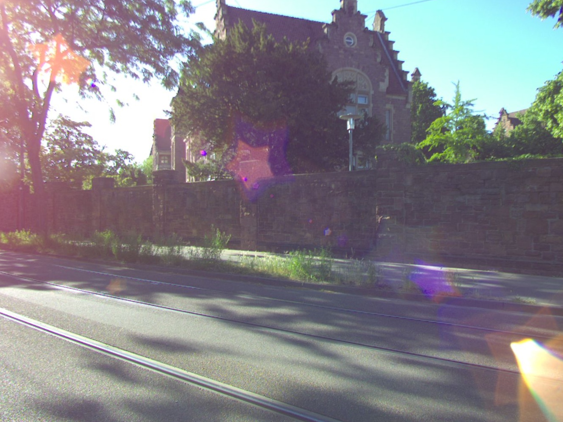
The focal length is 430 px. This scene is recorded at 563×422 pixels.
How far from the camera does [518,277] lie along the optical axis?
8.25m

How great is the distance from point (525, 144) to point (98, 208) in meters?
68.9

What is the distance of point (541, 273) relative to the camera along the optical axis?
8.42 meters

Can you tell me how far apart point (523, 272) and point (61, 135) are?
153 ft

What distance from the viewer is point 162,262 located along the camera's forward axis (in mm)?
11102

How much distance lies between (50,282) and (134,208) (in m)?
8.25

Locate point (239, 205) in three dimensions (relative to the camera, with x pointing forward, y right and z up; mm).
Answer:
(13832, -1352, 178)

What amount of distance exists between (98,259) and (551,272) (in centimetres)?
1143

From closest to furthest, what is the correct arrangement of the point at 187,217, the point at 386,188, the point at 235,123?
the point at 386,188 < the point at 187,217 < the point at 235,123

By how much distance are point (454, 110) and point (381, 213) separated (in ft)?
123

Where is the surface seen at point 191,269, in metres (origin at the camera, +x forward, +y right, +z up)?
(10.06, -2.11, -1.34)

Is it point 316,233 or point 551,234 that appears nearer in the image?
point 551,234

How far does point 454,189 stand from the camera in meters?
9.53

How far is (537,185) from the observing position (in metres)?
8.50

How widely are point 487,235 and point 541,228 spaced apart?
39.5 inches

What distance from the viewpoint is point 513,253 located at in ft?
28.8

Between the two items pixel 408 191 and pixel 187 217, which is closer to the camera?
pixel 408 191

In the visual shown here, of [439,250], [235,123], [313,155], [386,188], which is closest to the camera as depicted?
[439,250]

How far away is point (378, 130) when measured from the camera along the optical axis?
751 inches

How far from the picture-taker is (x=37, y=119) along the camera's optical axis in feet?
48.6

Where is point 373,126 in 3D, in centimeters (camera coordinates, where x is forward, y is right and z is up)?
(1934, 422, 378)

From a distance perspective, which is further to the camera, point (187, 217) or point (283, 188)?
point (187, 217)

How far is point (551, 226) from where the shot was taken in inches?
328
